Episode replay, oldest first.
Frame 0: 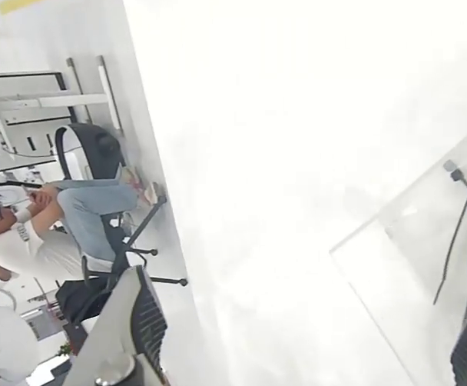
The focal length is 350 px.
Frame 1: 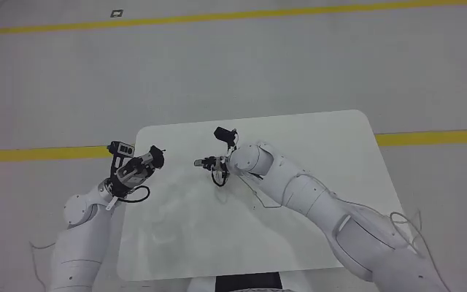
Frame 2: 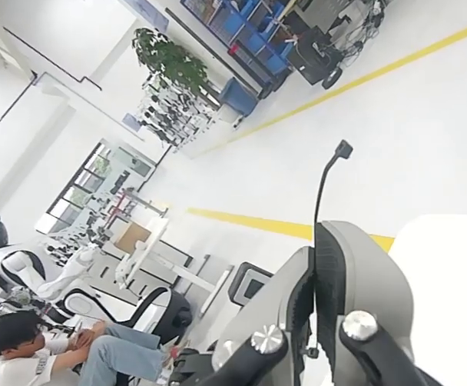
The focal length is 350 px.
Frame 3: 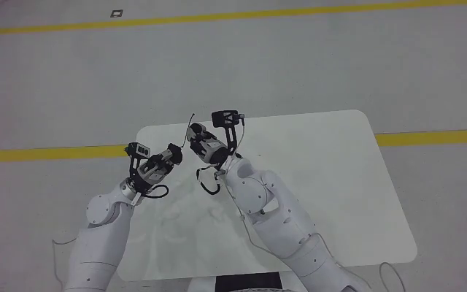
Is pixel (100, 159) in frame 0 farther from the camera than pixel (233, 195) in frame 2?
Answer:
No
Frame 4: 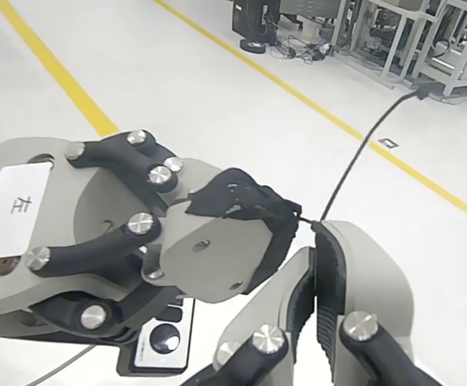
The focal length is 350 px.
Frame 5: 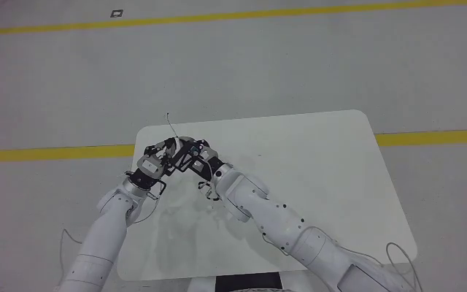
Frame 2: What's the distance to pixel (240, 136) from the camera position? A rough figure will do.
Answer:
Around 5.4 m
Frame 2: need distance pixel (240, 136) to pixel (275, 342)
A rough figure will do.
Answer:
Around 5.4 m
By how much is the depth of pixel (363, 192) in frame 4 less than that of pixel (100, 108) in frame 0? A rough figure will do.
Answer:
1.0 m
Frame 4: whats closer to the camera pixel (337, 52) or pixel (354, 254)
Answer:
Pixel (354, 254)
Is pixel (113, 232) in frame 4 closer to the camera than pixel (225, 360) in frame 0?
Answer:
Yes
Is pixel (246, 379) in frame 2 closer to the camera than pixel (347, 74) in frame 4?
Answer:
Yes
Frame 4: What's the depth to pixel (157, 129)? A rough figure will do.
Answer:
Around 2.2 m
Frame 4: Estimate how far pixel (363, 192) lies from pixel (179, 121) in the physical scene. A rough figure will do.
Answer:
Around 1.2 m
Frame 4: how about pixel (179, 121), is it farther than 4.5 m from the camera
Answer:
No
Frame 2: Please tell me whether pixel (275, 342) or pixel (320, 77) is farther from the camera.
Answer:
Pixel (320, 77)
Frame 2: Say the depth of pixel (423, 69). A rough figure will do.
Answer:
Around 2.2 m
